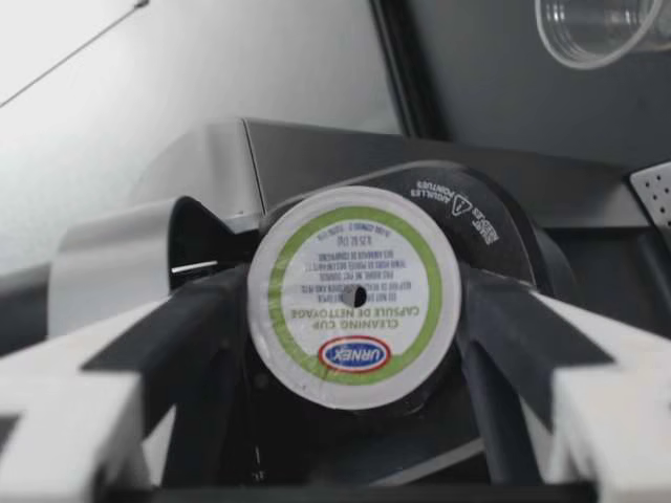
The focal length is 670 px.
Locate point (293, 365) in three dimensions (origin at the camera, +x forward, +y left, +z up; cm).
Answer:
(11.6, 1.1, -2.0)

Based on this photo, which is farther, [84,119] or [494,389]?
[84,119]

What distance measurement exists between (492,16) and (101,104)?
37.0cm

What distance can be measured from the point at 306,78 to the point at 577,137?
30.9 cm

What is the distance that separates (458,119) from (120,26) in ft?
1.139

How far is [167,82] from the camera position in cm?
65.3

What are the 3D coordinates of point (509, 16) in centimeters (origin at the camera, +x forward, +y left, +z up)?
(51.9, -11.8, 18.0)

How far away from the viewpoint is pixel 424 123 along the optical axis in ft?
2.023

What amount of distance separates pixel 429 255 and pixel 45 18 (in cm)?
66.0

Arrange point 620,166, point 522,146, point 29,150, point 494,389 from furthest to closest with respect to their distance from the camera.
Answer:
point 29,150 > point 522,146 > point 620,166 > point 494,389

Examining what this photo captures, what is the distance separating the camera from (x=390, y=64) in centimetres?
65.8

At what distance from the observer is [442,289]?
11.5cm

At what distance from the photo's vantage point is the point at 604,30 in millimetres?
407

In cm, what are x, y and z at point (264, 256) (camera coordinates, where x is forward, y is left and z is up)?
(11.8, 1.6, -0.1)

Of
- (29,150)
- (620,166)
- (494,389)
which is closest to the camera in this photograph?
(494,389)

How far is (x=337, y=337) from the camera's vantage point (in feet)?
0.381

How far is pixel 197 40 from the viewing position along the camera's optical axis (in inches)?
26.38

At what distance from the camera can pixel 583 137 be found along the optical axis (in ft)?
1.521

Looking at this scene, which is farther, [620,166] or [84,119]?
[84,119]

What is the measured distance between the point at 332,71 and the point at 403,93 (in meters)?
0.086

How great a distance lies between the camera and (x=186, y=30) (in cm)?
67.0

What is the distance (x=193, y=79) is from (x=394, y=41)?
0.201 meters
